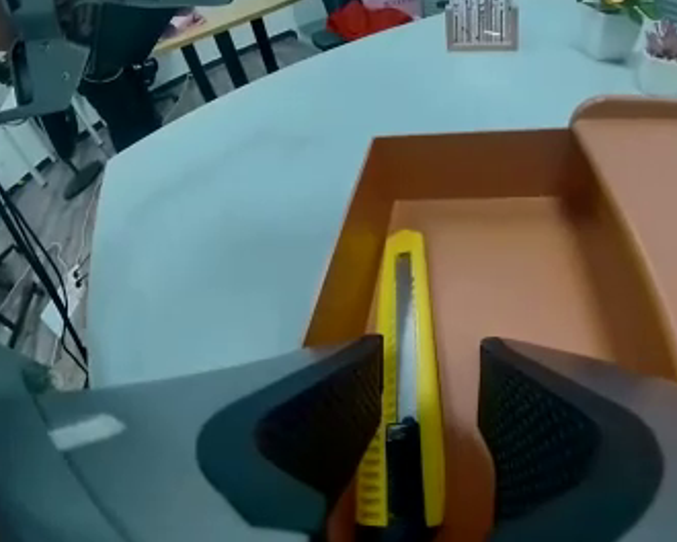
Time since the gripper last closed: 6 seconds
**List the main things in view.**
Gripper, utility knife, orange-brown box, table, potted plants

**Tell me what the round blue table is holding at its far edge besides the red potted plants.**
The plant pots are white, not red

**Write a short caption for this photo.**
Gripper reaching into a box

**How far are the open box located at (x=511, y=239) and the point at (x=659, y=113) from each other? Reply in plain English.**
A straight line from the open box located at (x=511, y=239) to the point at (x=659, y=113) would be 11.2 cm long.

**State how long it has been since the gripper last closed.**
6 seconds

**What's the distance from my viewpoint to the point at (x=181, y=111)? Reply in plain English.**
Along the camera's viewing axis, the point at (x=181, y=111) is 246.1 cm out.

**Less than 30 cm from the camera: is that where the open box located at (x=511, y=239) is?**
yep

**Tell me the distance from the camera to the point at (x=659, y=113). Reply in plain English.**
In this image, the depth of the point at (x=659, y=113) is roughly 9.0 cm.

